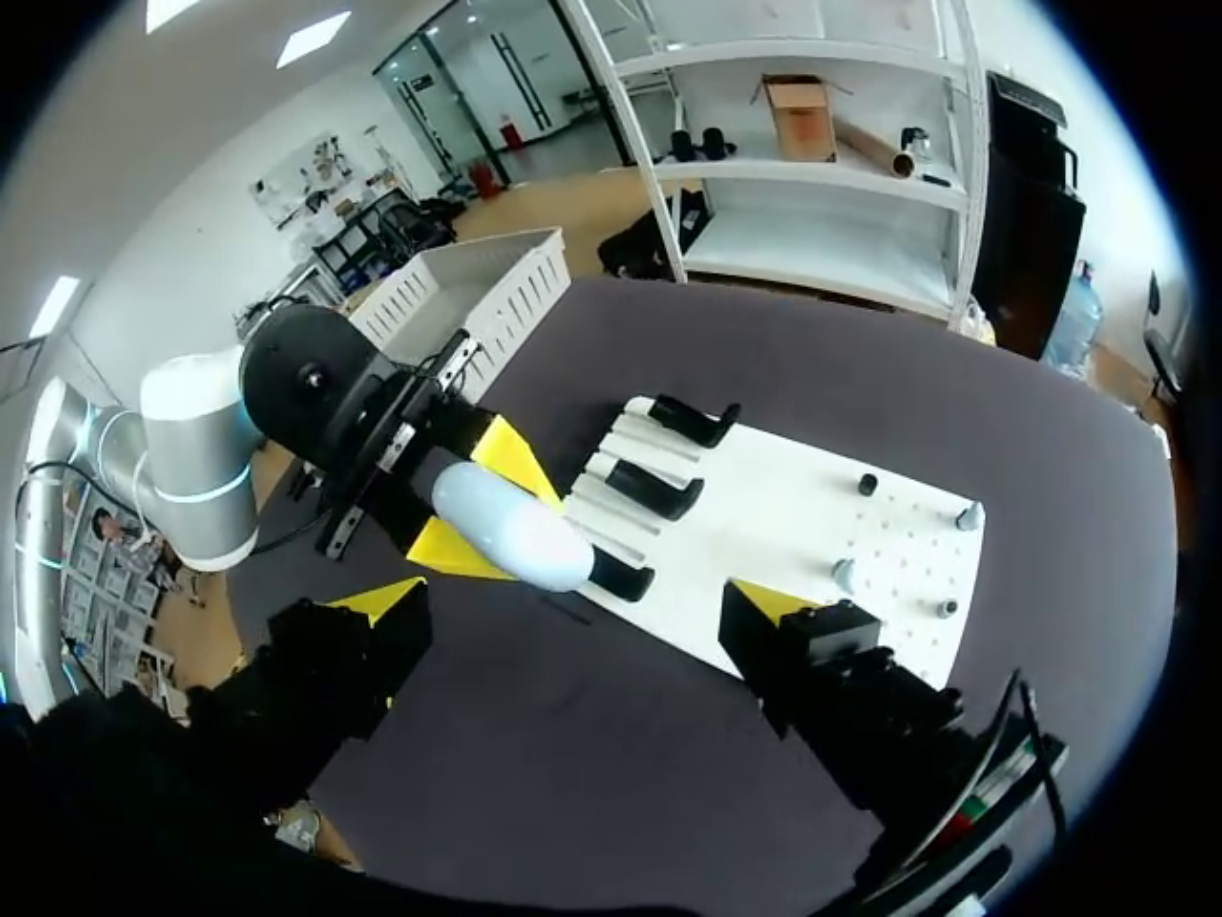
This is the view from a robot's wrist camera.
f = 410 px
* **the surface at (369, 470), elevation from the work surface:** 15.0 cm
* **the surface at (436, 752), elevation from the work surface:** 0.0 cm
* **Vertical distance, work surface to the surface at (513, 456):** 14.0 cm
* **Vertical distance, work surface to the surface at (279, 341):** 22.0 cm
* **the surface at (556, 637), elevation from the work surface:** 0.0 cm
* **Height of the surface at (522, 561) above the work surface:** 15.6 cm
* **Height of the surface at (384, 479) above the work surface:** 14.2 cm
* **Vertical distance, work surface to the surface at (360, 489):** 14.8 cm
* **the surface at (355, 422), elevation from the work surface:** 16.1 cm
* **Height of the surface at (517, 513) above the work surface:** 16.2 cm
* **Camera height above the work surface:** 25.1 cm
